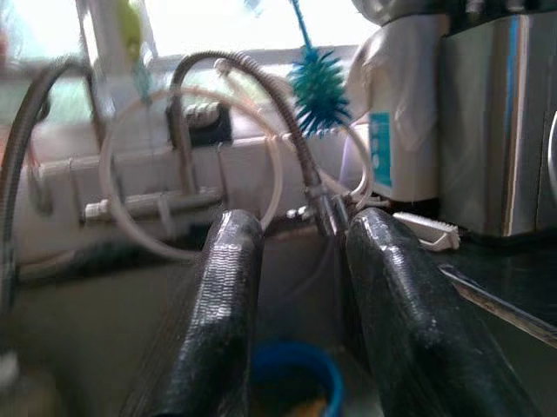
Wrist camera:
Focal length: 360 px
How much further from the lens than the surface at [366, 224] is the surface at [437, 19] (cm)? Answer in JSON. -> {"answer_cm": 30.8}
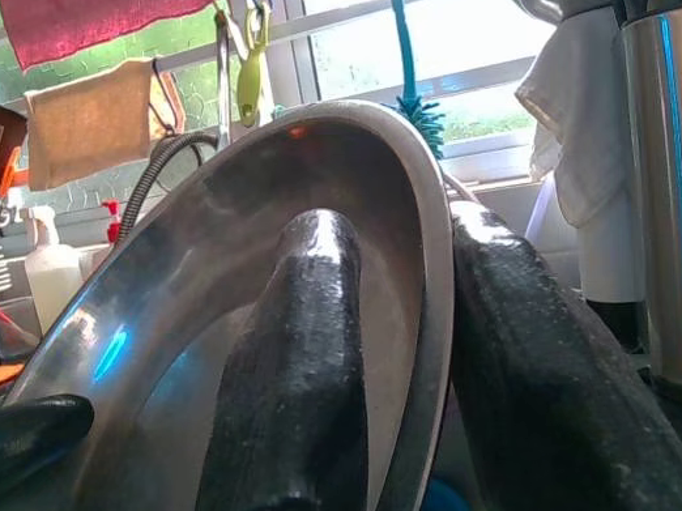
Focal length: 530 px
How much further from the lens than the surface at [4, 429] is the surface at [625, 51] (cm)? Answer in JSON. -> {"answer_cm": 15.3}
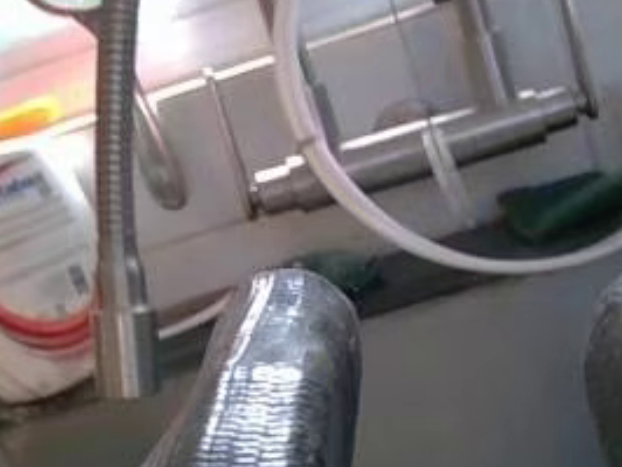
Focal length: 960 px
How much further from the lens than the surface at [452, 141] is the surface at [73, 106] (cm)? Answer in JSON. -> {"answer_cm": 11.7}
